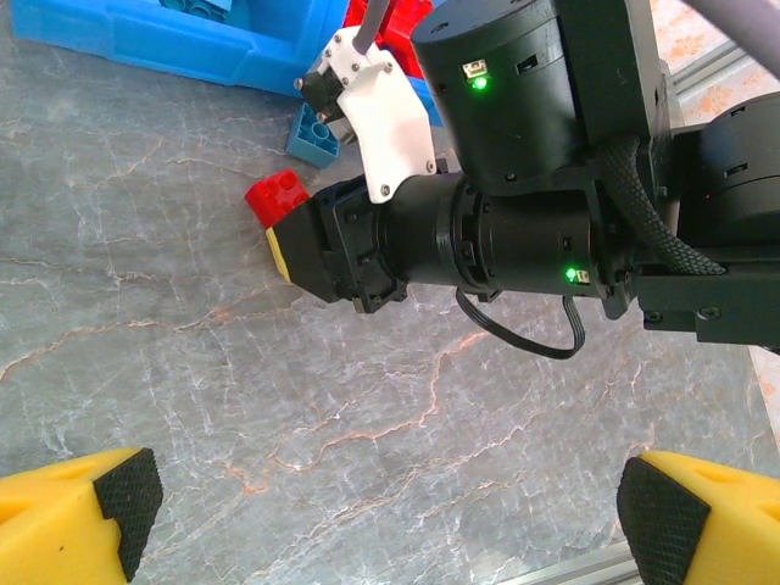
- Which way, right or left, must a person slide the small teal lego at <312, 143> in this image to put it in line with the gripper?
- right
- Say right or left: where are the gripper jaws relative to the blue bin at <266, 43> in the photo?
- right
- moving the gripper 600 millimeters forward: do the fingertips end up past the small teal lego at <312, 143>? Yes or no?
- yes
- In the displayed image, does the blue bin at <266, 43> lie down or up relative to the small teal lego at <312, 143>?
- up
